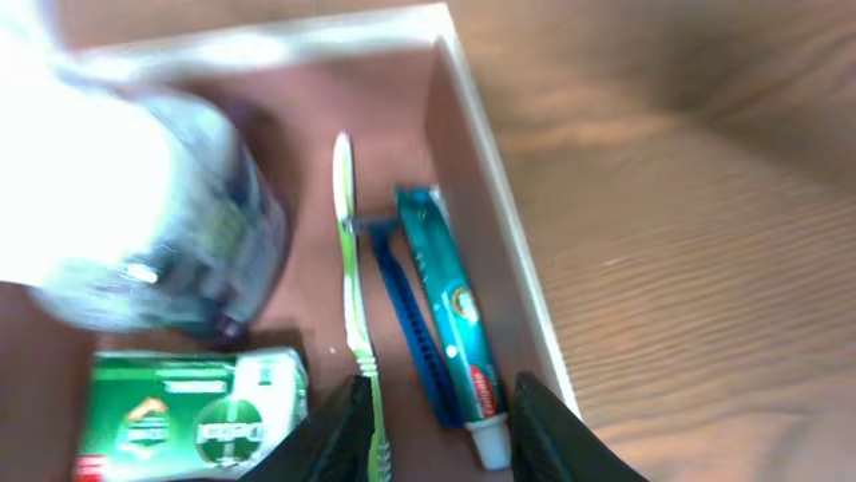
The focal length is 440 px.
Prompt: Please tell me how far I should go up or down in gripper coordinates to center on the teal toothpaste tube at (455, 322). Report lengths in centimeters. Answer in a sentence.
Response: The up/down offset of the teal toothpaste tube at (455, 322) from the tool axis, in the gripper frame, is 5.6 cm down.

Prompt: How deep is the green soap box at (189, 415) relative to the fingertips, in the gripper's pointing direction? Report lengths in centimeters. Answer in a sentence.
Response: Depth-wise, along the approach, the green soap box at (189, 415) lies in front of the fingers by 5.6 cm.

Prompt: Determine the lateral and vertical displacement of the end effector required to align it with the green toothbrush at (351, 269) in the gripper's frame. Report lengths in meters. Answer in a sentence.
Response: The in-plane displacement from the gripper axis to the green toothbrush at (351, 269) amounts to 0.042 m left and 0.043 m down.

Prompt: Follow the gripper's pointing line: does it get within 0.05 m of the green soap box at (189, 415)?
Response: no

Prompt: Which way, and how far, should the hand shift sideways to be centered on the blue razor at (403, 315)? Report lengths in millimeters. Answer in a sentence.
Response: Lining my fingers up with the blue razor at (403, 315) takes a sideways move of 14 mm left.

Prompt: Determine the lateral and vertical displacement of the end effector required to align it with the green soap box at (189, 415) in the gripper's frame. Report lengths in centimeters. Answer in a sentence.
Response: Aligning the claw with the green soap box at (189, 415) in the end effector's frame takes 9.9 cm left and 6.9 cm down.

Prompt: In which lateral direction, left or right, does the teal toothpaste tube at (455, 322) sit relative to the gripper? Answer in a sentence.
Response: To reach the teal toothpaste tube at (455, 322), the hand has to go right.

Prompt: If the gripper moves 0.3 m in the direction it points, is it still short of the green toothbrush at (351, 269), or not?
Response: no

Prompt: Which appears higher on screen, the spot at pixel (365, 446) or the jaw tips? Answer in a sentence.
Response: The jaw tips are higher in the photo.

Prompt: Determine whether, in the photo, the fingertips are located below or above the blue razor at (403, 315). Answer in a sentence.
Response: In the photo, the fingertips are below the blue razor at (403, 315).

